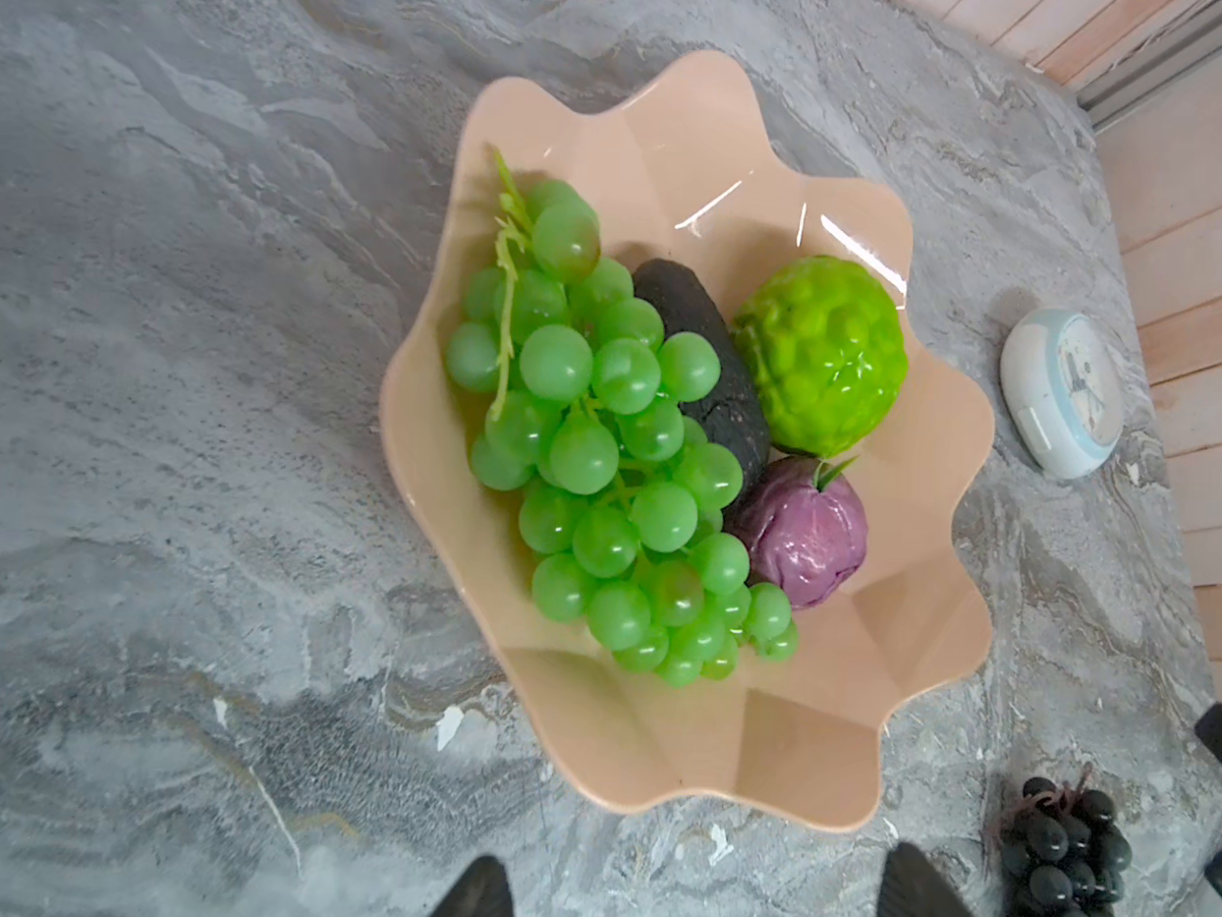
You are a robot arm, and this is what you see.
To get the bumpy lime-green ball out of the picture by the longest sideways route, do I slide it left or right?
Left.
Which half, top or bottom, does the bumpy lime-green ball occupy after the frame is given a three-quarter turn anticlockwise?
Bottom.
